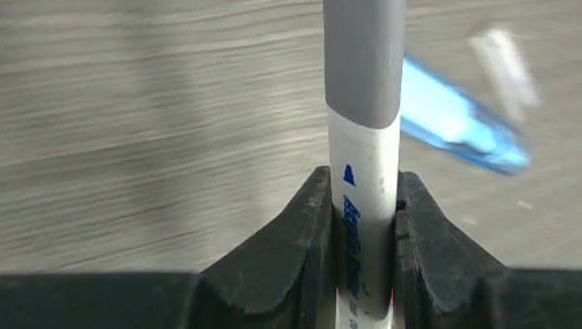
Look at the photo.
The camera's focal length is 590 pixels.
How far does the camera sit from the surface at (x=469, y=55)? No need to be exact.
Answer: around 24 centimetres
Please estimate how far the surface at (x=443, y=244) lies from the surface at (x=566, y=15). No need to be exact.
Answer: around 22 centimetres
From the camera, how far is the surface at (x=566, y=15)? No need to be exact.
Answer: around 26 centimetres
From this vantage point, how far off is the surface at (x=443, y=244)? No need to be exact.
Answer: around 9 centimetres
